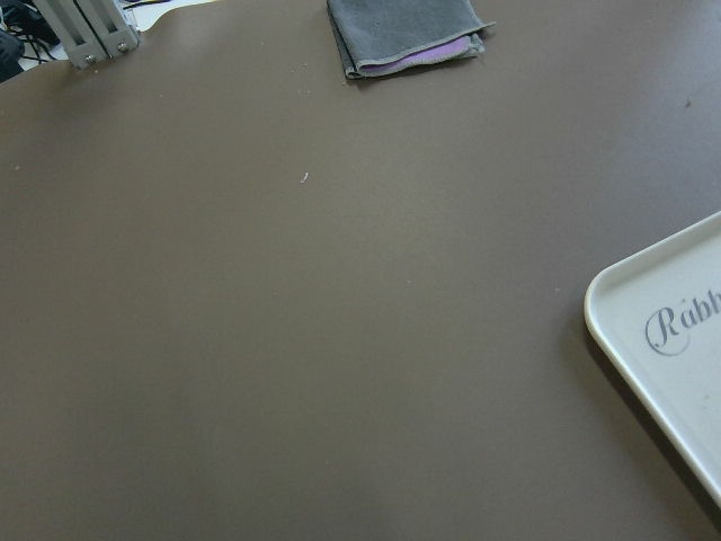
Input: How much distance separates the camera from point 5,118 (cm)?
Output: 49.5 cm
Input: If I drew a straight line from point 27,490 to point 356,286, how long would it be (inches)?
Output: 9.5 in
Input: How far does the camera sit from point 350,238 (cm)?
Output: 38.0 cm
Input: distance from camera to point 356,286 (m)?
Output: 0.360 m
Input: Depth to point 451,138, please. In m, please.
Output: 0.415 m
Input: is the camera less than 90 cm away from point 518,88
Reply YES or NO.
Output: YES
